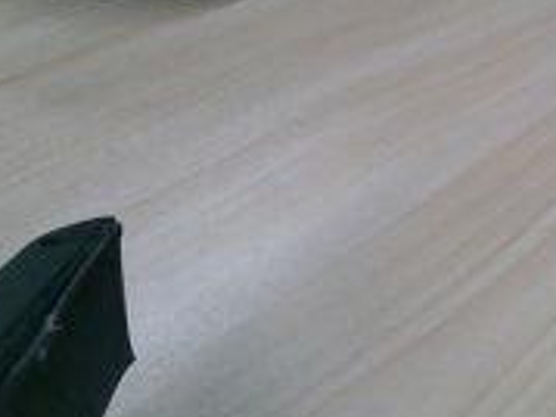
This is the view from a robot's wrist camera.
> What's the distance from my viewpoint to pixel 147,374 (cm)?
13.7 centimetres
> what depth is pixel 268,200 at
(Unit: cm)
16.5 centimetres
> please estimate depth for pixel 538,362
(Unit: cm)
15.6 centimetres
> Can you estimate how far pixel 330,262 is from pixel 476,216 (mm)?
44 millimetres
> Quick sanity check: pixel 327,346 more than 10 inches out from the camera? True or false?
false
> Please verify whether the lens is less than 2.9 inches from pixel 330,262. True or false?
false
